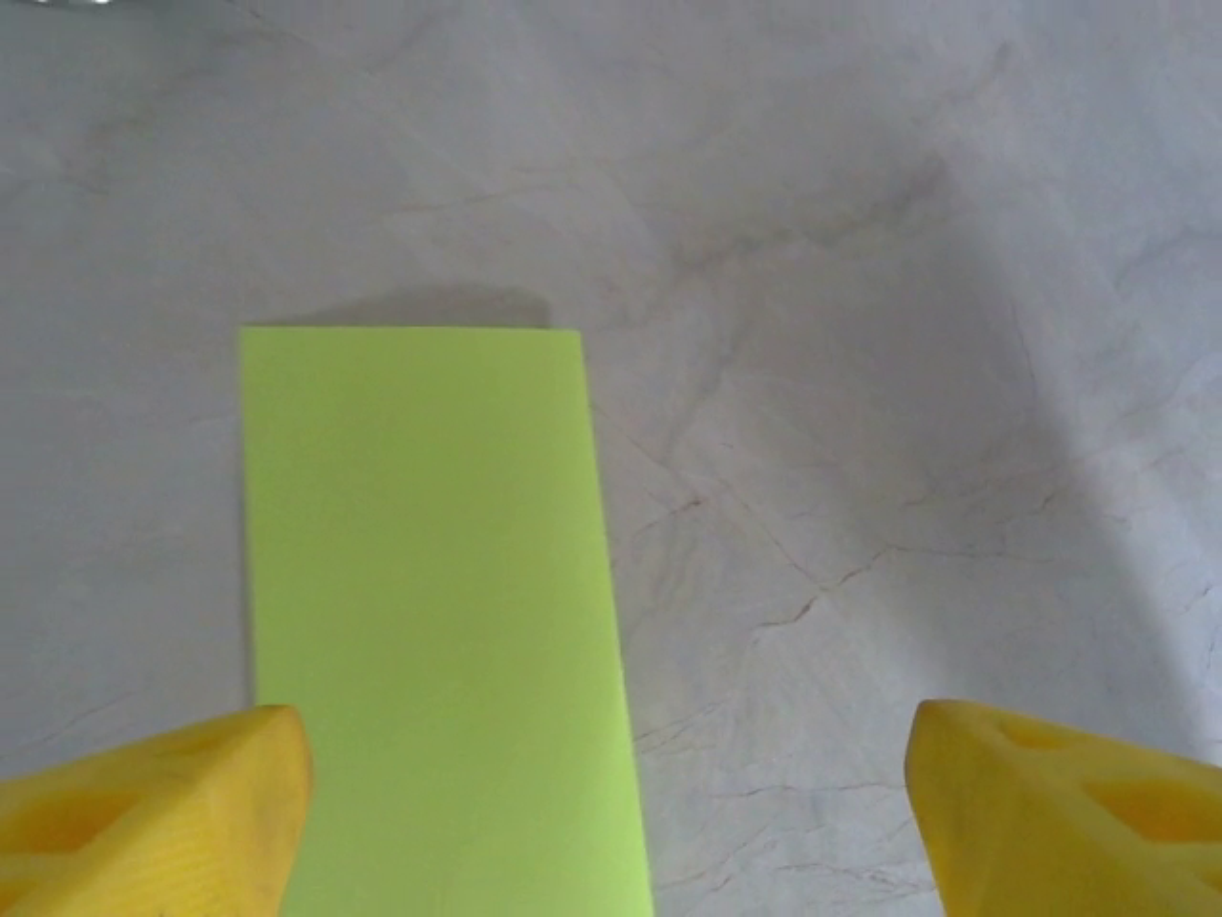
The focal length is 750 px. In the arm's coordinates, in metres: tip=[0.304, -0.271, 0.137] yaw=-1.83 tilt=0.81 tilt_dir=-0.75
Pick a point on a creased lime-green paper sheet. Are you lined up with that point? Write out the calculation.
Creased lime-green paper sheet: pixel (430, 577)
Spot straight below the gripper: (403, 693)
Offset right in the picture ≈ 0.005 m
Offset up in the picture ≈ 0.030 m
Picture right, in the arm's axes = (cos(yaw), sin(yaw)) = (cos(-1.83), sin(-1.83)) = (-0.256, -0.967)
Picture up, in the arm's axes = (-sin(yaw), cos(yaw)) = (0.967, -0.256)
Move = offset right × picture right + offset up × picture up = 0.005 × (-0.256, -0.967) + 0.030 × (0.967, -0.256) = (0.028, -0.013) m
Goal = tip + move = (0.304, -0.271) + (0.028, -0.013) = (0.332, -0.284) m
Distance to move = √(0.028² + (-0.013)²) = 0.031 m
Lined up (within 0.02 m)? 0.031 ≥ 0.02, so no
